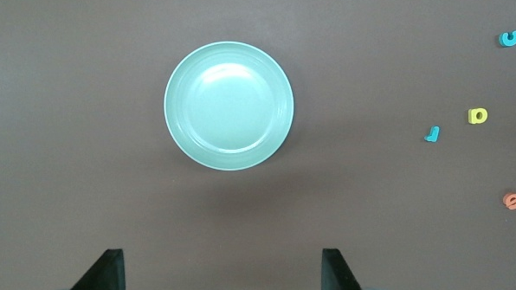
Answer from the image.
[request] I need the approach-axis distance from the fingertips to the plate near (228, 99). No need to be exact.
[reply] 37 centimetres
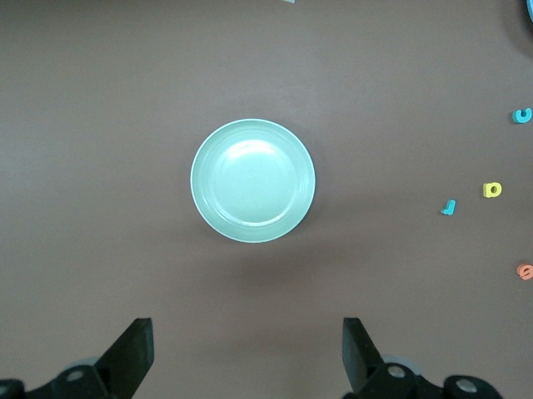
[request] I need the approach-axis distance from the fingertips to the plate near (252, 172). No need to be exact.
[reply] 37 centimetres
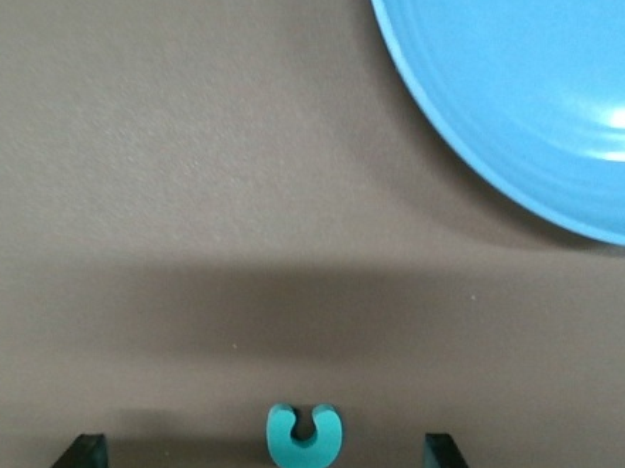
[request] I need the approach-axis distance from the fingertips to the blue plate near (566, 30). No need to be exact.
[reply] 4 centimetres
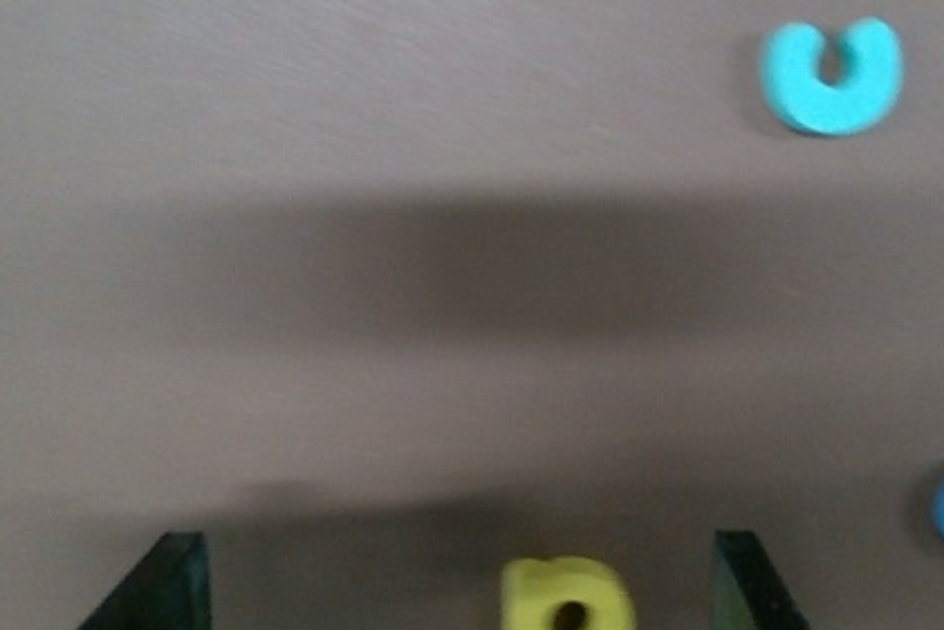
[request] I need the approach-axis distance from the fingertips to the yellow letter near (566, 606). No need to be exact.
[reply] 2 centimetres
